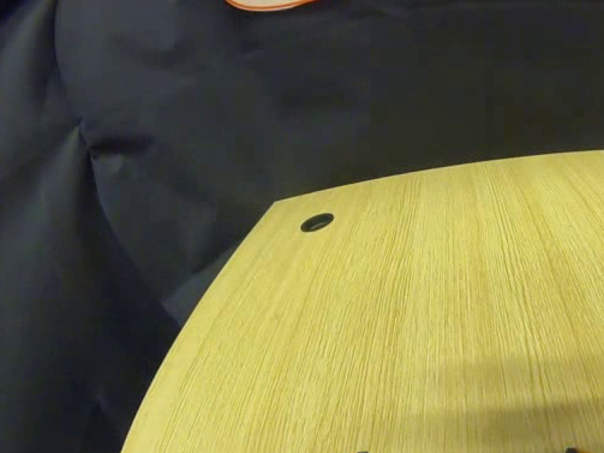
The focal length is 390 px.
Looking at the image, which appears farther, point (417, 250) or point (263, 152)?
point (263, 152)

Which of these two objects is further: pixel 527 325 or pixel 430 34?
pixel 430 34

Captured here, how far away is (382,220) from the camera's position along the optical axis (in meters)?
0.47

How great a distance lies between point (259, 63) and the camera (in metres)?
0.54

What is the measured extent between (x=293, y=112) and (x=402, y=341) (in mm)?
437

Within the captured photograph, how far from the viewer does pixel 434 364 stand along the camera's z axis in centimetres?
23.7

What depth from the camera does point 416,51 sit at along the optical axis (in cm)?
47.0

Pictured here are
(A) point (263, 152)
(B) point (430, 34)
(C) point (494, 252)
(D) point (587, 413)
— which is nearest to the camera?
(D) point (587, 413)

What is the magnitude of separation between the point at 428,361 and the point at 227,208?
54.1cm

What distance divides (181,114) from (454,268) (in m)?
0.53

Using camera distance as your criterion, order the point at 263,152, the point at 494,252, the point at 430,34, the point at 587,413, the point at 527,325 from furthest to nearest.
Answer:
the point at 263,152
the point at 430,34
the point at 494,252
the point at 527,325
the point at 587,413

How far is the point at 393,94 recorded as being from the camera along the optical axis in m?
0.52

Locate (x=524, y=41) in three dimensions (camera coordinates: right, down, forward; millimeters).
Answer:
(255, -305, 408)

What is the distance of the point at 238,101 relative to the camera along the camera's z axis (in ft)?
1.93

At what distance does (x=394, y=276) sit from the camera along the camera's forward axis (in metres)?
0.35

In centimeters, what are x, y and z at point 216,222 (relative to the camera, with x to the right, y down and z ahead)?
(-16.3, -1.3, 71.7)

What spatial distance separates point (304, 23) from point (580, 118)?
43.1 cm

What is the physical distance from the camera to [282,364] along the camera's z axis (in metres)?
0.31

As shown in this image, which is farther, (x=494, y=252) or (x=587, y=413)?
(x=494, y=252)

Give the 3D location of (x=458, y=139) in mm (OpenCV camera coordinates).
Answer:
(218, -153, 528)

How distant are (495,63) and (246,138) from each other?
0.39 meters

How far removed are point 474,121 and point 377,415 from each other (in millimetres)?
467

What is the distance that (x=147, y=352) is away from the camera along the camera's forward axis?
0.62 metres
